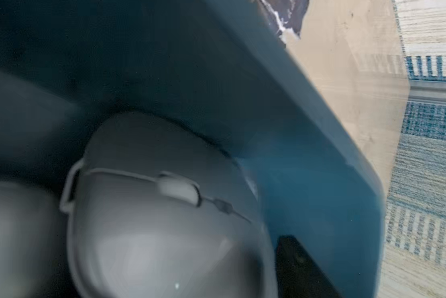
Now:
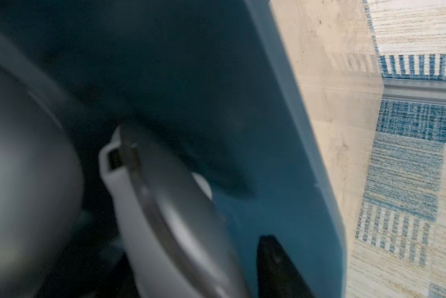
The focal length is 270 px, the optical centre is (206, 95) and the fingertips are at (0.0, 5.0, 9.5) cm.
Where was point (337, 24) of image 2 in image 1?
[367, 19]
